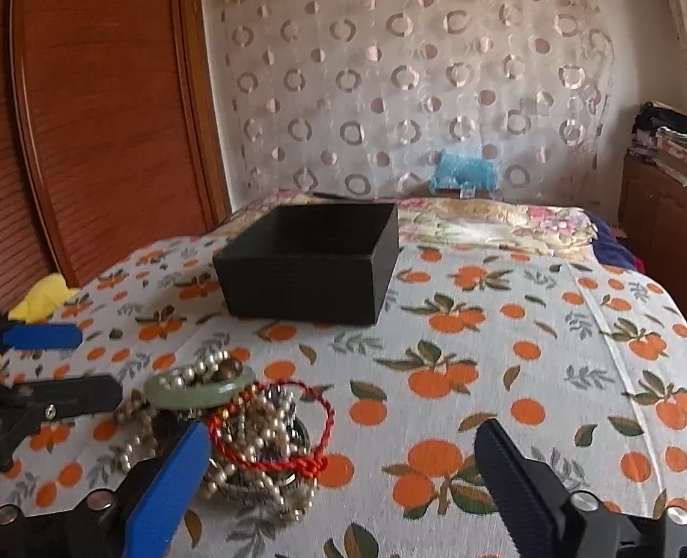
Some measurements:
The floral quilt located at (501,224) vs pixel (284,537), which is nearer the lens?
pixel (284,537)
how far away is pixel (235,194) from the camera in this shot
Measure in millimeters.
2428
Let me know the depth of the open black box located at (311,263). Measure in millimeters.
258
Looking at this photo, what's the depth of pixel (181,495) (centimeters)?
7.8
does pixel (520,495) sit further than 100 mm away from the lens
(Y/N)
N
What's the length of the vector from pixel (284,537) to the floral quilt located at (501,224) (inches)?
50.6
